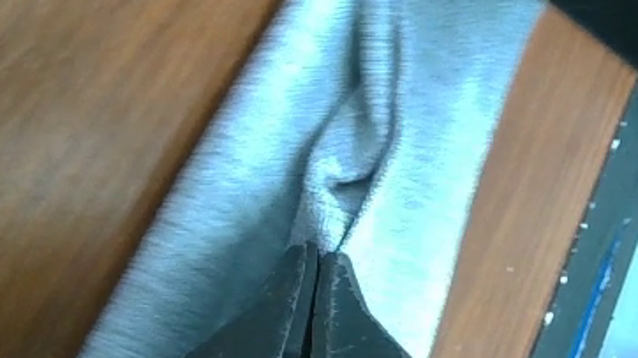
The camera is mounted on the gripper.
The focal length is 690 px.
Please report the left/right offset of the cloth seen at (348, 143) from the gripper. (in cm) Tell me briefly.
Approximately 0.6 centimetres right.

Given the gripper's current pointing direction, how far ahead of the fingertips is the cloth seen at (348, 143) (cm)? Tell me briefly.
Approximately 3.0 centimetres.

